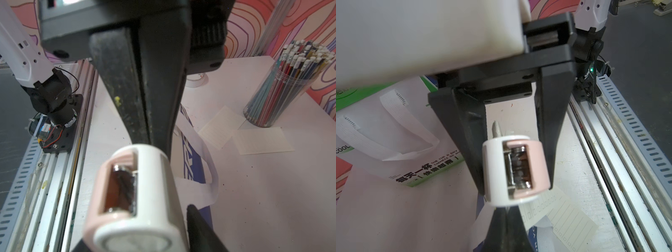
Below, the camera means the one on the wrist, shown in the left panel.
Let me know the depth of the pencil jar seen at (x=278, y=97). Give it in cm.
39.0 centimeters
For the spot at pixel (x=43, y=111) and the spot at pixel (x=288, y=133), which is farther from the camera?
The spot at pixel (x=288, y=133)
What depth does the camera see the spot at pixel (x=44, y=172) at, in cm?
32.9 centimeters
Less than 98 centimeters between the lens and the spot at pixel (x=15, y=110)?
Yes
